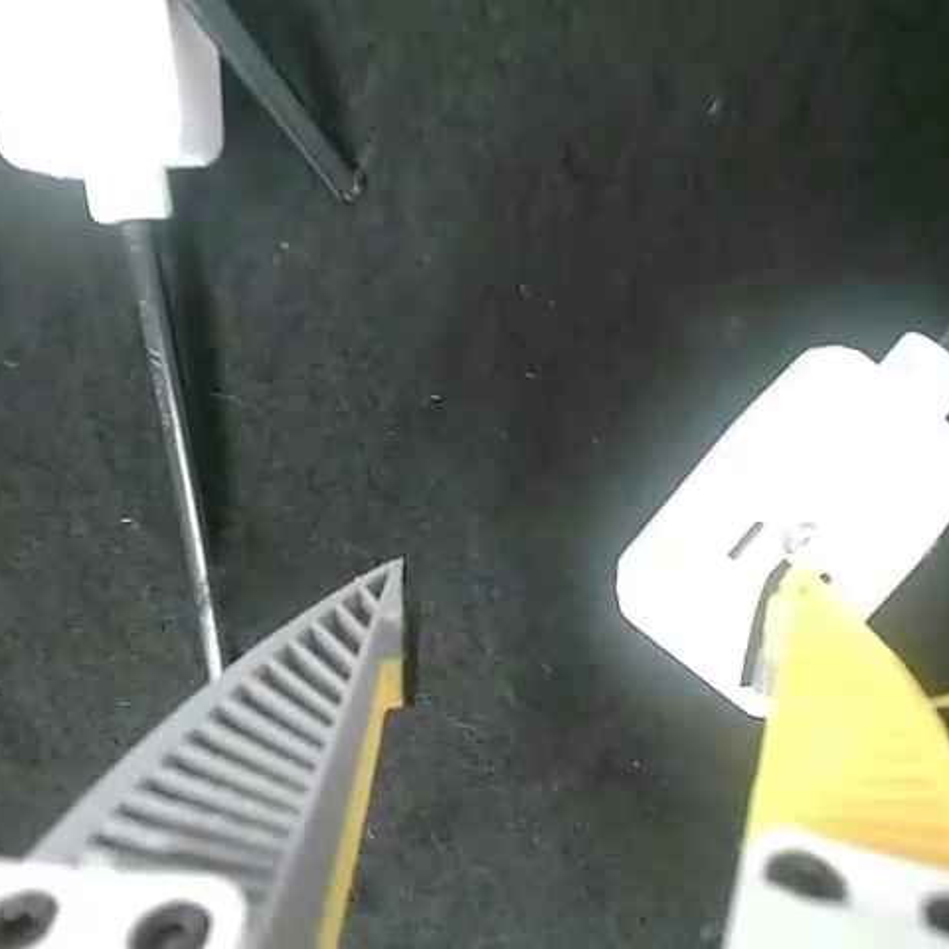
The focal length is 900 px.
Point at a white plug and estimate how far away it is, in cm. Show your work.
Pixel: (845, 473)
Edges: (725, 431), (901, 582)
Apparent span = √((901 - 725)² + (582 - 431)²) = 232 px
Physical span ≈ 3.2 cm
Depth = focal length · physical span / apparent span = 900 · 3.2 / 232 = 12.4 cm
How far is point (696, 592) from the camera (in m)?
0.127
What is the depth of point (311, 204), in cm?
14.0
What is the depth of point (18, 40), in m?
0.120
